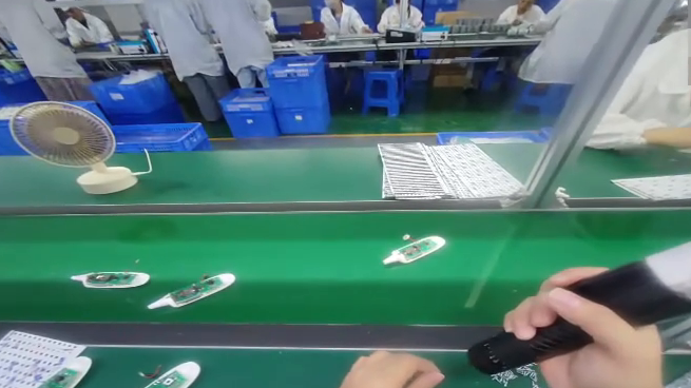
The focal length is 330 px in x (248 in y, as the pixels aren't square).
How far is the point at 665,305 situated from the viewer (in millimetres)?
167

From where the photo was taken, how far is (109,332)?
390 mm

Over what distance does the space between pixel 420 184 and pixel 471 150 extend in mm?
279

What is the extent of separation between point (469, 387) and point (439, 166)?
1.950ft

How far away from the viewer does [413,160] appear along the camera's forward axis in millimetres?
821

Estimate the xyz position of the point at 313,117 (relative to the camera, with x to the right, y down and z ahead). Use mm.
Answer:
(-283, -890, 3308)

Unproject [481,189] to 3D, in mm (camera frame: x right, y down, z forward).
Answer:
(279, -9, 680)

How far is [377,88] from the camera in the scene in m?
3.746

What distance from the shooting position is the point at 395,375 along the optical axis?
0.245 meters

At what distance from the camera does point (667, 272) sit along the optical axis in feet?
0.518

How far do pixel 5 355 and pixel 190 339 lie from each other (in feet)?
0.753

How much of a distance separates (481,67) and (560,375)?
5.199 m

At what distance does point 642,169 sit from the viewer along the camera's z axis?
87.9 cm

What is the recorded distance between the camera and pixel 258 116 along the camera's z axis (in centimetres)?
333.7

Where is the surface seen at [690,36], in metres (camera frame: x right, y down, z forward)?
(0.765, -0.449, 0.823)

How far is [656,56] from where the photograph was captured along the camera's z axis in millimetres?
844
